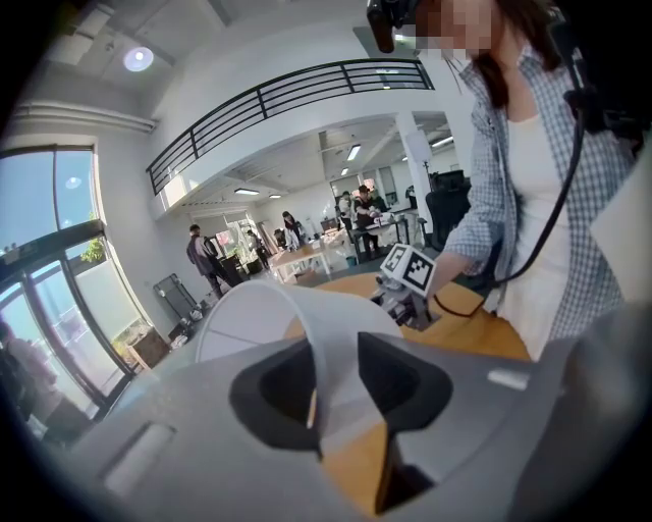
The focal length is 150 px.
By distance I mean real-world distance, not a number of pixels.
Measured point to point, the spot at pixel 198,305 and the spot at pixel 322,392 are 4.01 metres apart.
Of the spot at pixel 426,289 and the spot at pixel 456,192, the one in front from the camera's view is the spot at pixel 426,289.
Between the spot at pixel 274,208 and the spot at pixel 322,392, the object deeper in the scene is the spot at pixel 274,208.
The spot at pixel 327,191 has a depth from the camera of 5.74 metres.
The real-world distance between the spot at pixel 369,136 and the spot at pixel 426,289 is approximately 4.07 metres.
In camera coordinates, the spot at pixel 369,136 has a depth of 2.96 metres.
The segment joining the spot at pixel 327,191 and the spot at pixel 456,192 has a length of 5.21 metres.
